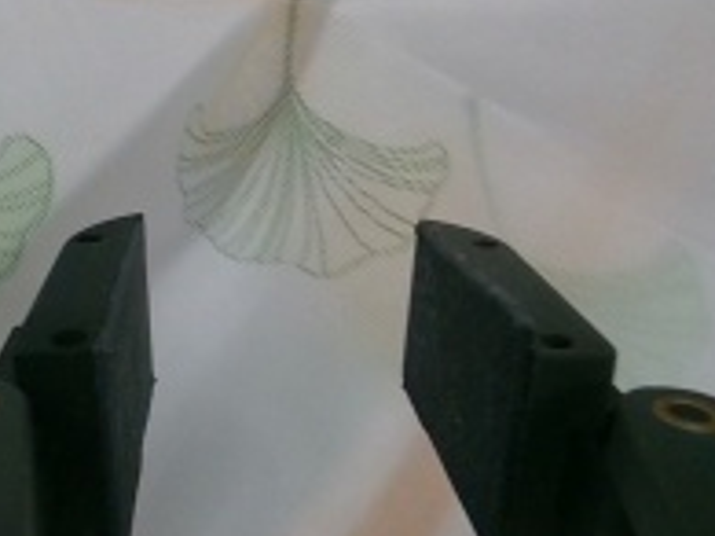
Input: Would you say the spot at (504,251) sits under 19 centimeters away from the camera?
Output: Yes
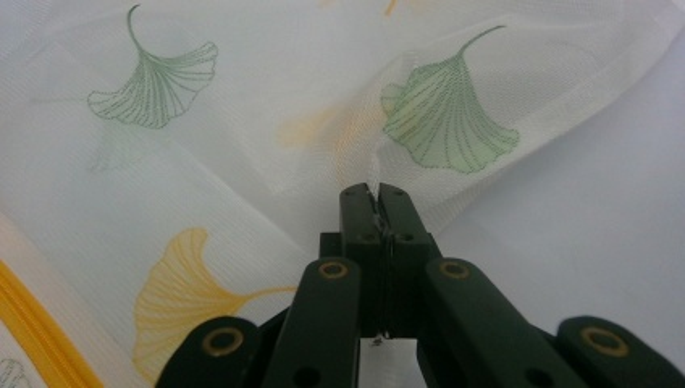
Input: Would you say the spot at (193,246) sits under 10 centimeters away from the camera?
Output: No
